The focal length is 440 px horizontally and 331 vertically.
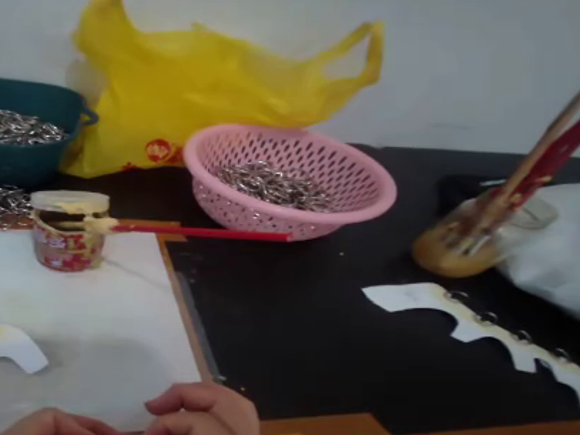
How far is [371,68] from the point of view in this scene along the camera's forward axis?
584 millimetres

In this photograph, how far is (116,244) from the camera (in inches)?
17.20

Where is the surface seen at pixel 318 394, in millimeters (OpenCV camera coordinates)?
(30, 221, 428)

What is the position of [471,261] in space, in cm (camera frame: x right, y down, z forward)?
(18.3, 7.1, 58.9)

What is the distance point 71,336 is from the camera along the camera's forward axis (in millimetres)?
316

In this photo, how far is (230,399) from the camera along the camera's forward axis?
0.239 meters

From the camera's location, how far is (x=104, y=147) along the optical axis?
51.3 centimetres

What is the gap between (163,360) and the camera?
33.3cm

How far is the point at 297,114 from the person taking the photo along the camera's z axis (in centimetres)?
59.3

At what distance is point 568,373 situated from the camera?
0.521m

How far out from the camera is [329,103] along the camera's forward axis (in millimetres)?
601

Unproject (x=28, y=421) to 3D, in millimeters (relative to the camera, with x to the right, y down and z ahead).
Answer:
(-119, 129, 169)

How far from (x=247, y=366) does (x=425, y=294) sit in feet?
0.753
